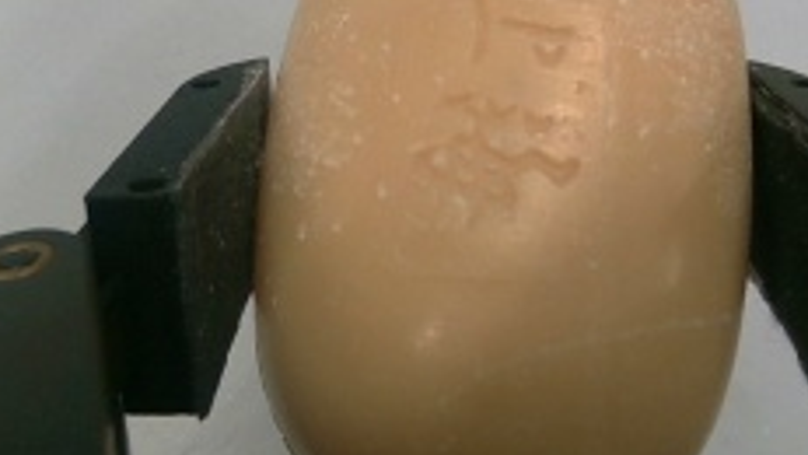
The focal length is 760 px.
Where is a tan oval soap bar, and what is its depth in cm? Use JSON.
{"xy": [505, 190], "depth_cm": 7.4}
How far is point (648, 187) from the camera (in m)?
0.08
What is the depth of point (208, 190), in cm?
7.8
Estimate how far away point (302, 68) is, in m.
0.09
